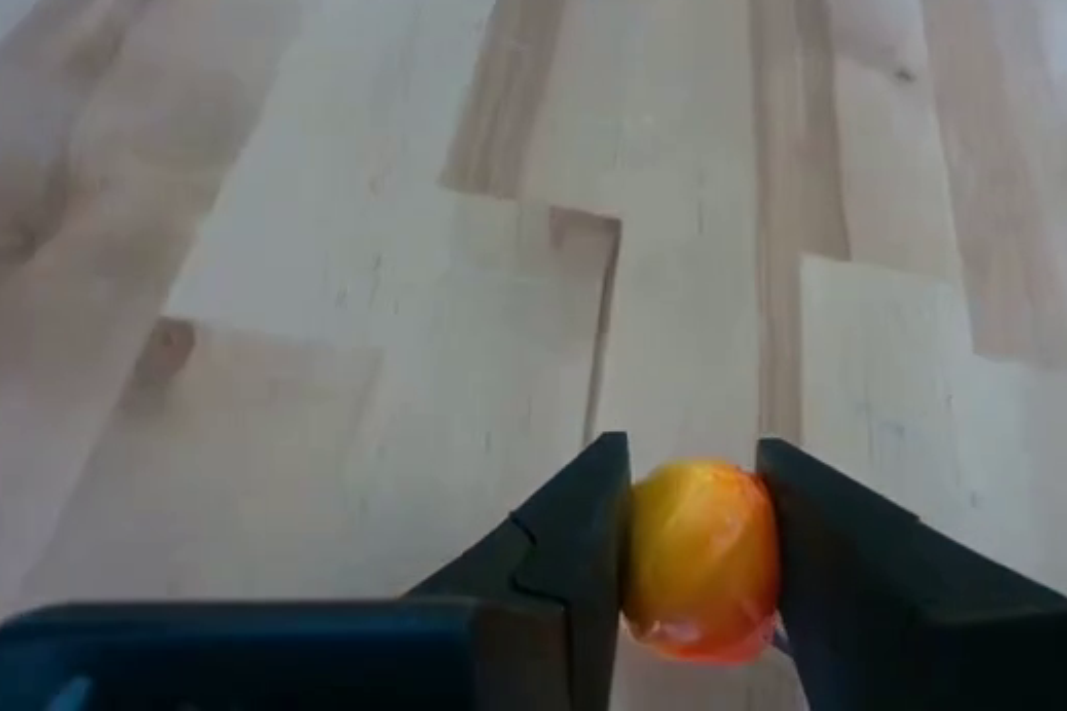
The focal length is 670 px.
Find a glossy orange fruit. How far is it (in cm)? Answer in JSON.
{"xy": [700, 557], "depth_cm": 8.8}
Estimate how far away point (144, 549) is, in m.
0.110
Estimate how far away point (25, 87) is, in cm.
14.6
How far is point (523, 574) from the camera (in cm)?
6.3
